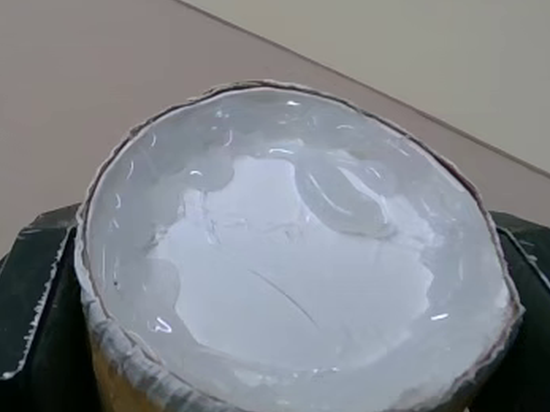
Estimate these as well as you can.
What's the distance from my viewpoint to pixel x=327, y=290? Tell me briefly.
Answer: Estimated at 74 millimetres.
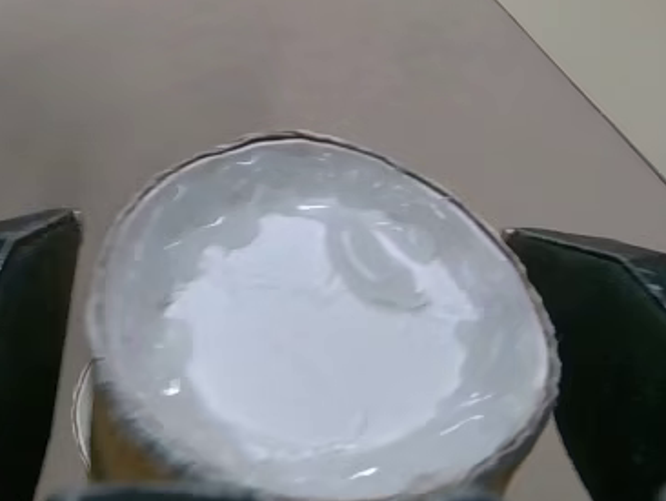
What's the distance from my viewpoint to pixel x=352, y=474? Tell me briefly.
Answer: Estimated at 73 millimetres.
